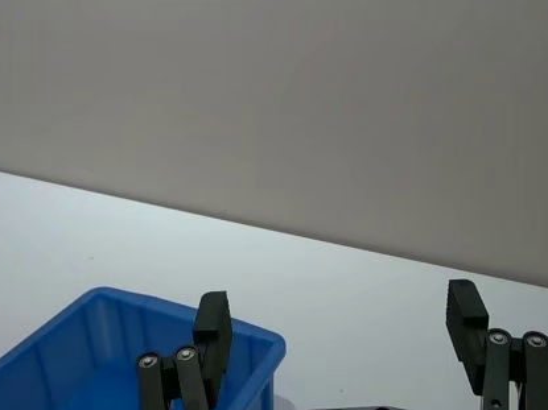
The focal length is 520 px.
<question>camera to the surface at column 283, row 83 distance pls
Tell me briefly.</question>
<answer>About 23.1 in from the camera.</answer>
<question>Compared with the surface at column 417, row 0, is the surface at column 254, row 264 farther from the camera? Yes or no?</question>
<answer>yes</answer>
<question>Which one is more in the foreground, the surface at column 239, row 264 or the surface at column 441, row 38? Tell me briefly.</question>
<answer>The surface at column 441, row 38, by the look of it.</answer>
